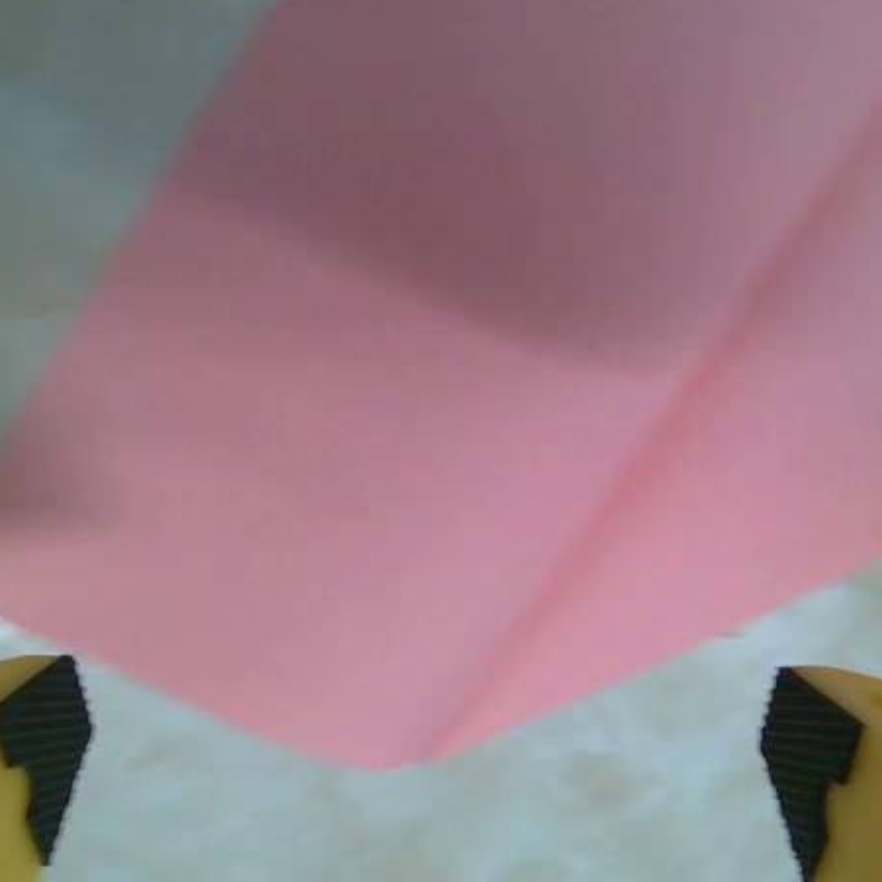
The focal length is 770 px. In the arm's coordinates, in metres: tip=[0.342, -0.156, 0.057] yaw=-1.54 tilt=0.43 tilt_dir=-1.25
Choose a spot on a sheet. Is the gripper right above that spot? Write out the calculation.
Sheet: pixel (394, 530)
Where the gripper would land: (325, 545)
Offset right in the picture ≈ 0.012 m
Offset up in the picture ≈ 0.001 m
Picture right, in the arm's axes = (cos(yaw), sin(yaw)) = (cos(-1.54), sin(-1.54)) = (0.031, -1.000)
Picture up, in the arm's axes = (-sin(yaw), cos(yaw)) = (1.000, 0.031)
Move = offset right × picture right + offset up × picture up = 0.012 × (0.031, -1.000) + 0.001 × (1.000, 0.031) = (0.001, -0.012) m
New position = tip + move = (0.342, -0.156) + (0.001, -0.012) = (0.343, -0.168) m
Length of the move = √(0.001² + (-0.012)²) = 0.012 m
Lined up (within 0.02 m)? 0.012 < 0.02, so yes
